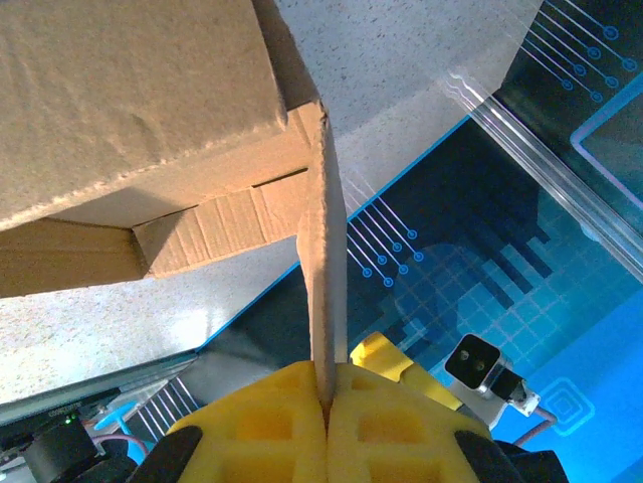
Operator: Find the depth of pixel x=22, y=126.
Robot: 3.5 in.
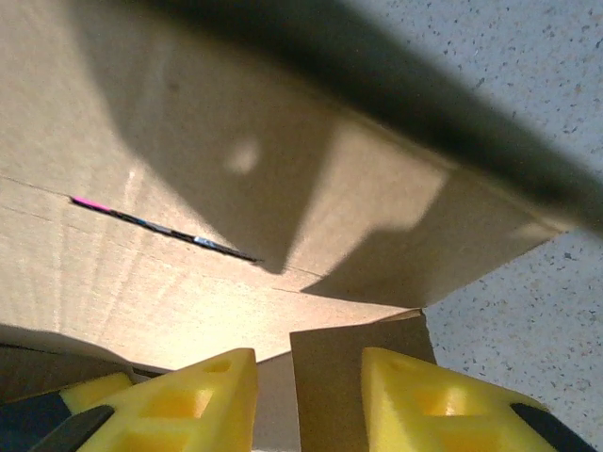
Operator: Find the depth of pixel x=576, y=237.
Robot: 8.6 in.
